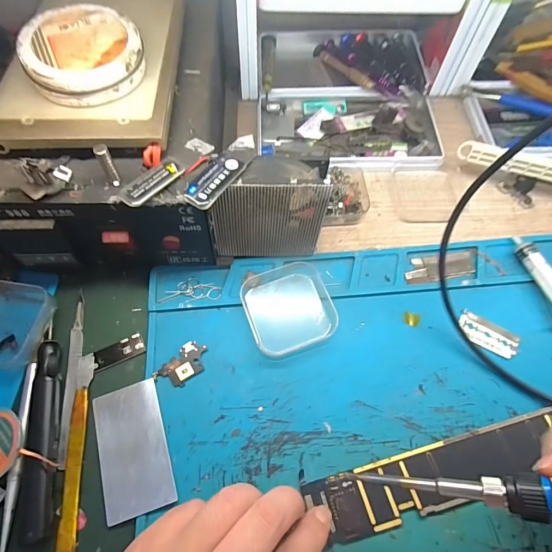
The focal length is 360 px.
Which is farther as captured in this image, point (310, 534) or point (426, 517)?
point (426, 517)

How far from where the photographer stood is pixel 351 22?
0.450m

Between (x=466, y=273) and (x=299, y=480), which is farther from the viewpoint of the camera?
(x=466, y=273)

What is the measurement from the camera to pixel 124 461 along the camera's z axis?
0.225 m

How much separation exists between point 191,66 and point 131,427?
27.2 cm

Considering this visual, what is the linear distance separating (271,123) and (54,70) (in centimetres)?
21.2

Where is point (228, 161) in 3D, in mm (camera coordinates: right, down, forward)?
(-30, -72, 228)

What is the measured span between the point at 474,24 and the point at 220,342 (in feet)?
1.186

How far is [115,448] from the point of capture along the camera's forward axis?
22.9 cm

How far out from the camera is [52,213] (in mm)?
222

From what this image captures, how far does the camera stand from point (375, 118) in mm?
380

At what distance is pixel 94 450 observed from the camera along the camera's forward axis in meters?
0.227

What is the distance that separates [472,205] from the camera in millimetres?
339

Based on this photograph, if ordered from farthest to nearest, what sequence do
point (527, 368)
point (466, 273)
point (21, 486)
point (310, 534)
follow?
1. point (466, 273)
2. point (527, 368)
3. point (21, 486)
4. point (310, 534)

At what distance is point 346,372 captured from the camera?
258mm

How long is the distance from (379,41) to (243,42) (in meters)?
0.182

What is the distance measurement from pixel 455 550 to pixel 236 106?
0.414m

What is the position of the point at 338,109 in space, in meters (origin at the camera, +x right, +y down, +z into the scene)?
(0.065, -0.174, 0.386)

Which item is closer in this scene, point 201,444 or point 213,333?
point 201,444

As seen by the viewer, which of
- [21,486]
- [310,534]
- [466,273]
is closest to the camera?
[310,534]

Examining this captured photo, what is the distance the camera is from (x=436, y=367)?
0.262 metres

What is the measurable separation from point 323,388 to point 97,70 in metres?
0.252

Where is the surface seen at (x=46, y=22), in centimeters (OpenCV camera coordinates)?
(-14.7, -16.2, 22.8)
